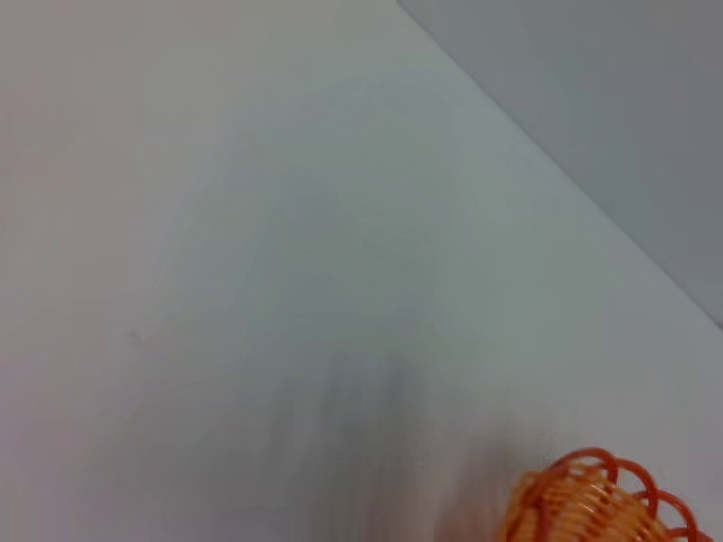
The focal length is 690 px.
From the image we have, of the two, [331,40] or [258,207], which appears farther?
[331,40]

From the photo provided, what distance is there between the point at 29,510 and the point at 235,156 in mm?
122

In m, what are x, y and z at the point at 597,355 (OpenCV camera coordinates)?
(0.127, 0.042, 0.361)

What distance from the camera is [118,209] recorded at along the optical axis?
187mm

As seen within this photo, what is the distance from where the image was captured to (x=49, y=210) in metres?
0.17

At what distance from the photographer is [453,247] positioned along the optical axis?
0.30 meters

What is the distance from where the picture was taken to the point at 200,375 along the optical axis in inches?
7.39

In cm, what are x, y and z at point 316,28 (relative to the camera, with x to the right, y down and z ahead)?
(-1.5, -10.0, 28.2)

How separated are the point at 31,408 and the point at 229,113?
4.60 inches

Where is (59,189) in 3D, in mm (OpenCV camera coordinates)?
(-75, -22, 177)

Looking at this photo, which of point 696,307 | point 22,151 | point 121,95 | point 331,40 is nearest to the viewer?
point 22,151

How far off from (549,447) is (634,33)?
20.0cm

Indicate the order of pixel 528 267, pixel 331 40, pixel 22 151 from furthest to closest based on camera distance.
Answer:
1. pixel 528 267
2. pixel 331 40
3. pixel 22 151

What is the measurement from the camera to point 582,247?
39.5 cm

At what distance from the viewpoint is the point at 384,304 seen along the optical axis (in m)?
0.25

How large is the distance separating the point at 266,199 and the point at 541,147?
0.23 metres

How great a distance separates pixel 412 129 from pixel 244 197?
11.4 cm

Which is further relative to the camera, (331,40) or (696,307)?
(696,307)

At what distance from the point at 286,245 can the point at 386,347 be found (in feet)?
0.17

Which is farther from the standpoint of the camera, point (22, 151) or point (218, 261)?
point (218, 261)

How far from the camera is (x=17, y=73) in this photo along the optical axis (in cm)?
18.0

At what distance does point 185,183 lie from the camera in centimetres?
20.7

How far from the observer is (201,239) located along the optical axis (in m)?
0.20
